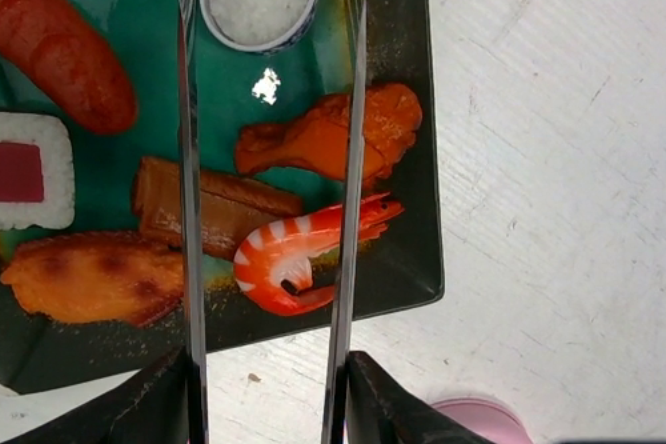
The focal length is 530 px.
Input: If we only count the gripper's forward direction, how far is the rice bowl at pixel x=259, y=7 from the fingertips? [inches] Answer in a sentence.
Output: The approach depth from the fingertips to the rice bowl at pixel x=259, y=7 is about 5.1 inches.
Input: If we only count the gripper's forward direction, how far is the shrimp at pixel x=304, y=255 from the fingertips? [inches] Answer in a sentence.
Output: The approach depth from the fingertips to the shrimp at pixel x=304, y=255 is about 2.7 inches.
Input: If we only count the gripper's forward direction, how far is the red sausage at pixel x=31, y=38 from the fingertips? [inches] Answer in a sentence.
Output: The approach depth from the fingertips to the red sausage at pixel x=31, y=38 is about 3.6 inches.
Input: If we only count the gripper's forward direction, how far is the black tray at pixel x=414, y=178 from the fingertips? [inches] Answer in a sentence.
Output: The approach depth from the fingertips to the black tray at pixel x=414, y=178 is about 3.8 inches.
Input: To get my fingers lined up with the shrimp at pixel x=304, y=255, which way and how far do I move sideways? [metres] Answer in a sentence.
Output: The lateral shift required before the jaws line up with the shrimp at pixel x=304, y=255 is 0.012 metres to the right.
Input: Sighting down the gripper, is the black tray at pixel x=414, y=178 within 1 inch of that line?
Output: No.
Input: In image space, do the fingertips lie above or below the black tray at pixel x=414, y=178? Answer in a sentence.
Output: In the photo, the fingertips are below the black tray at pixel x=414, y=178.
